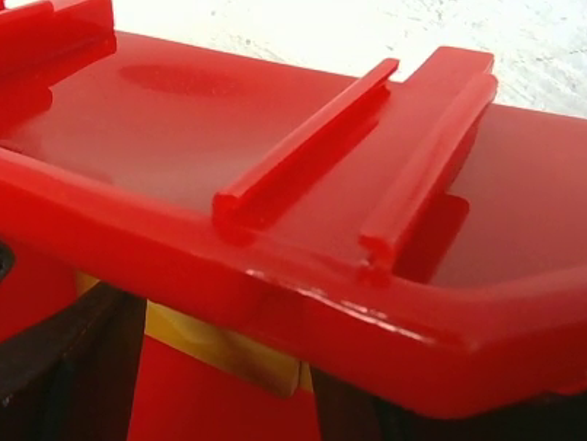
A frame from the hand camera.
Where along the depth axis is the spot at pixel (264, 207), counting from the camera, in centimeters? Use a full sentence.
In camera coordinates, the spot at pixel (264, 207) has a depth of 6.8 centimeters.

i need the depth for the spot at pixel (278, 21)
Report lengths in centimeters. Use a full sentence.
From the viewpoint of this photo, the spot at pixel (278, 21) is 19.6 centimeters away.

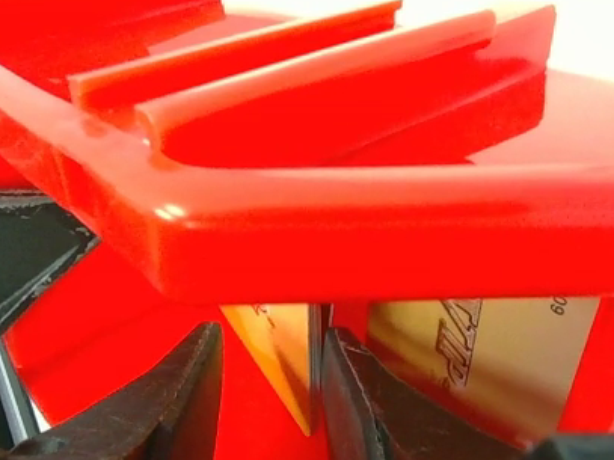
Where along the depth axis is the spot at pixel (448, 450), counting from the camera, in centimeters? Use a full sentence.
In camera coordinates, the spot at pixel (448, 450) has a depth of 7.3 centimeters.

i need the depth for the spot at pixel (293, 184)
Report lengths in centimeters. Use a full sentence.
From the viewpoint of this photo, the spot at pixel (293, 184) is 6.8 centimeters away.

